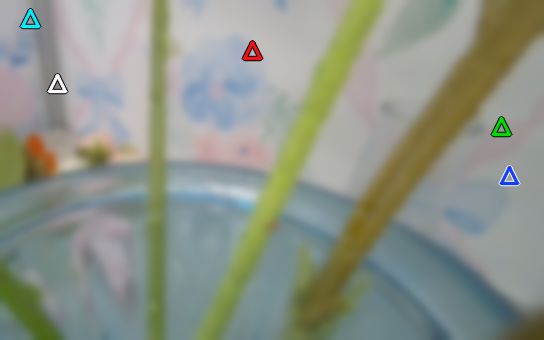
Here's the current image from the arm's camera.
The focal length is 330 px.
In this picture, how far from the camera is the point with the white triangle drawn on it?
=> 25.1 in
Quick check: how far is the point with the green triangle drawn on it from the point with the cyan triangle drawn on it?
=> 29.5 in
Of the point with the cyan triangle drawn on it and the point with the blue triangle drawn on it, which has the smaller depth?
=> the point with the blue triangle drawn on it
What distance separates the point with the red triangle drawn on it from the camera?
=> 19.8 in
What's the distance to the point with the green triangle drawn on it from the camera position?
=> 17.6 in
